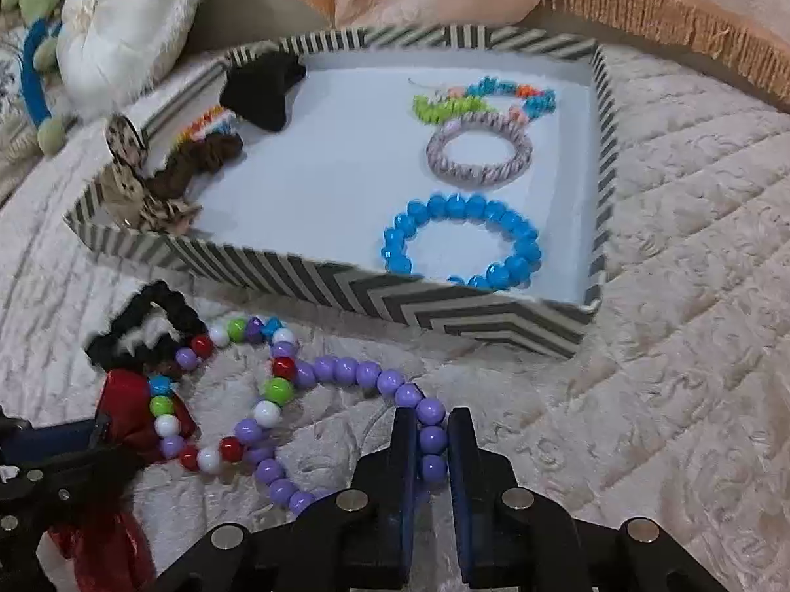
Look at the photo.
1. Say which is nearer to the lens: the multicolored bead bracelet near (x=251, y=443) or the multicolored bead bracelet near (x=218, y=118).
the multicolored bead bracelet near (x=251, y=443)
